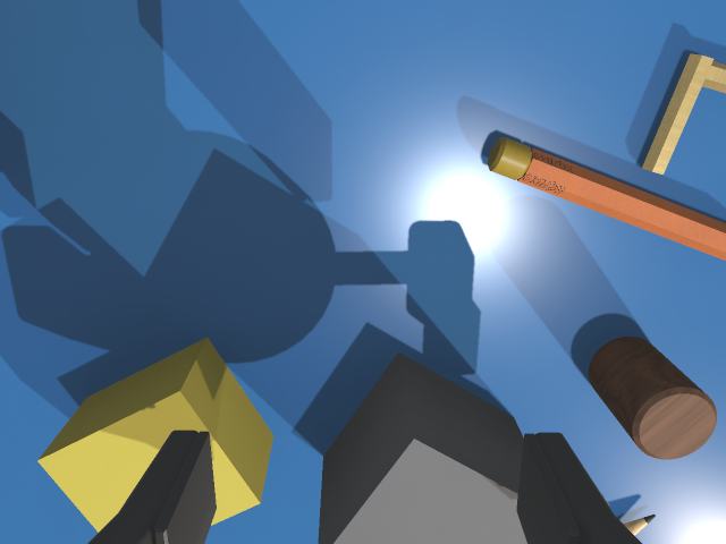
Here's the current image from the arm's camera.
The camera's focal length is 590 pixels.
What's the depth to the block at (422, 466)? Use cm. -> 14.6
How far does the cylinder at (652, 398) lie from the point of view of this shot? Use cm. -> 15.7
Length of the straight line joining the point at (372, 98) and the block at (422, 466)? Use cm. -> 9.7
How far into the scene is the pencil at (607, 196), counting from the camera? Use cm. -> 16.2
Where along the depth axis is the point at (674, 31), counting from the camera? Use cm. -> 15.7
